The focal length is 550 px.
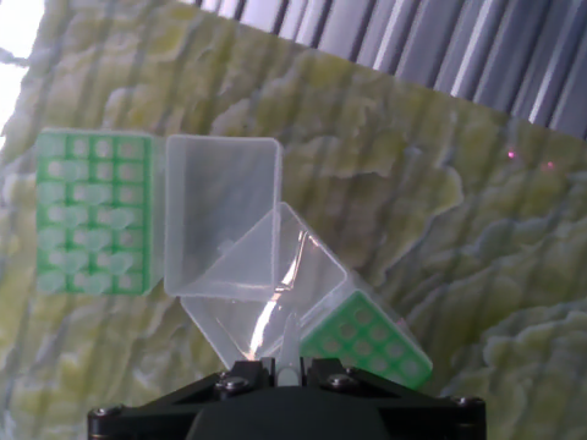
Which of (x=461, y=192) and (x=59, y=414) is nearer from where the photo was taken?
(x=461, y=192)

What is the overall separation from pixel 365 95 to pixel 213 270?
8.81 inches

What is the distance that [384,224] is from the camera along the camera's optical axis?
0.552m

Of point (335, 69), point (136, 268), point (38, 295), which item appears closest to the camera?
point (136, 268)

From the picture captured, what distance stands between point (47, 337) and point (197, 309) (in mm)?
201

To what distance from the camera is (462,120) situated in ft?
1.761

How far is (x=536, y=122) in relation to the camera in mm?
538

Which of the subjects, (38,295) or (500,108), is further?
(38,295)

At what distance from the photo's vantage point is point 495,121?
53.6cm

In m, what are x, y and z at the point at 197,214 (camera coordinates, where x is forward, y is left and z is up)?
(0.535, 0.093, 0.005)

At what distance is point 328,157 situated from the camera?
0.545 meters

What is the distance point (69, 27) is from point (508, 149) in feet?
1.453

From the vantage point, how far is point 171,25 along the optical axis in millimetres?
535

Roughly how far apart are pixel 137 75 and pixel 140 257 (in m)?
0.208

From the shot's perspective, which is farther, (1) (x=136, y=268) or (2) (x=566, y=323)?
(2) (x=566, y=323)

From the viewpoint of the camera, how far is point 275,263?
447 millimetres

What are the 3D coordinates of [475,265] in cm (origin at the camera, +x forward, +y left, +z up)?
(55.3, -18.2, -4.6)

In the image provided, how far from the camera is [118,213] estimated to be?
42.1 cm

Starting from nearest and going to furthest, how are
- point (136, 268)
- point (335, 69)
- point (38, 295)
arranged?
point (136, 268) < point (335, 69) < point (38, 295)

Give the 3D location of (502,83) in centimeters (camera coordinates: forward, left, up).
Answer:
(53.5, -20.2, 13.2)

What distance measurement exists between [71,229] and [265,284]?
6.31 inches

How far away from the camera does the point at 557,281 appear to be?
0.552 m

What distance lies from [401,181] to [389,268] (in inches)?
3.47
